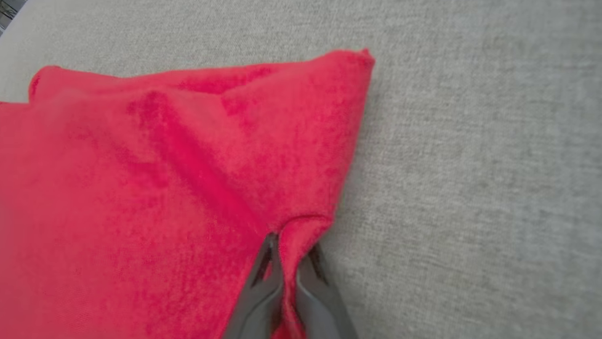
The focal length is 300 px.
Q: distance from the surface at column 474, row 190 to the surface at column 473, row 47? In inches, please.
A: 2.0 in
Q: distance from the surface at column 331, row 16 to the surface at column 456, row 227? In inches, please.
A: 4.1 in
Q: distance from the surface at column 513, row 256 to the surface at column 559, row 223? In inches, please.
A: 0.6 in
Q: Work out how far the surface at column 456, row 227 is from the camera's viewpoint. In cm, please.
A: 8.7 cm
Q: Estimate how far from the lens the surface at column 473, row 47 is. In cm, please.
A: 11.0 cm
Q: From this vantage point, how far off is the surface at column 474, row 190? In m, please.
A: 0.089 m
